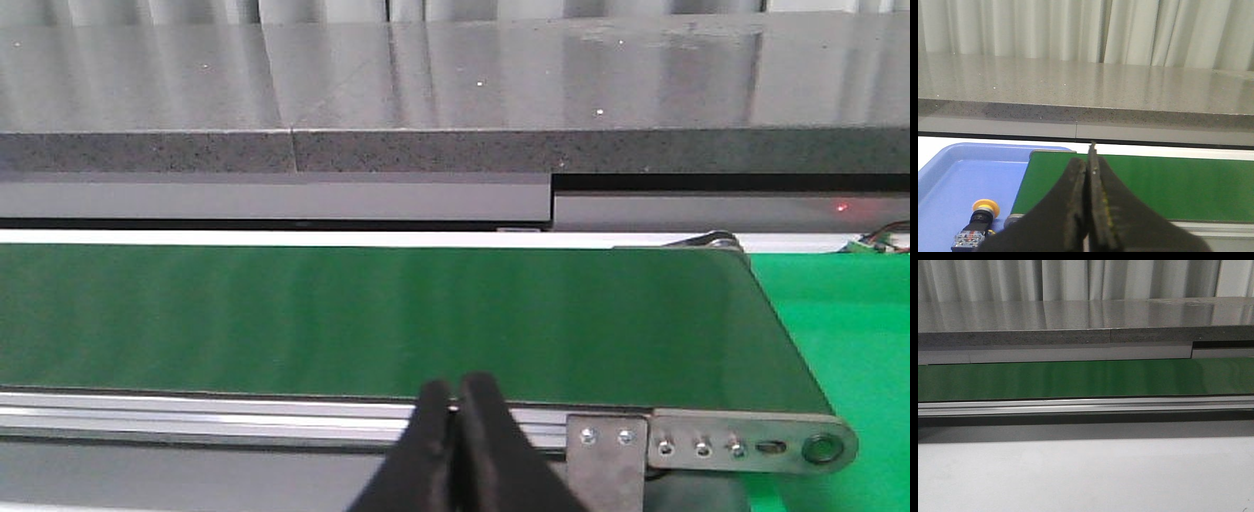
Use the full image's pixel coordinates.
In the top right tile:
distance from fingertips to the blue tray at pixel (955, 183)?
408 mm
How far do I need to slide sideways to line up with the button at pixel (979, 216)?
Left: 136 mm
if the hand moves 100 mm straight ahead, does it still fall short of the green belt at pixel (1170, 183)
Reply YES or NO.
YES
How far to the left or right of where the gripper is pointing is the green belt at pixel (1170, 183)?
Right: 125 mm
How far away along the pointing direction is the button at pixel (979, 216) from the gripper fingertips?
176 mm
